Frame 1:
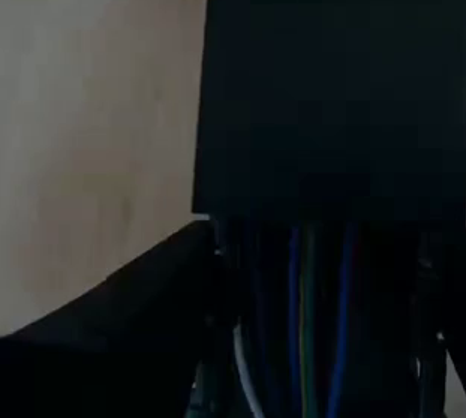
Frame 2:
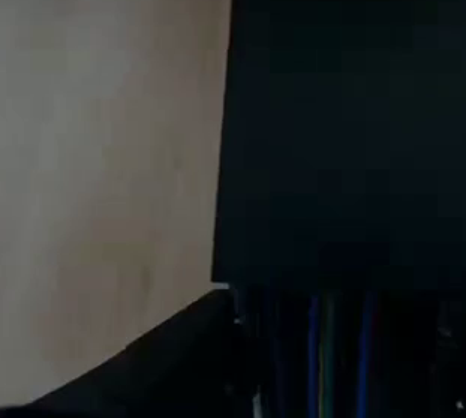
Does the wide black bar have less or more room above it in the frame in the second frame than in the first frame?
more

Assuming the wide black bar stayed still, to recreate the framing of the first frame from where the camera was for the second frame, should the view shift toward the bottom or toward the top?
toward the bottom

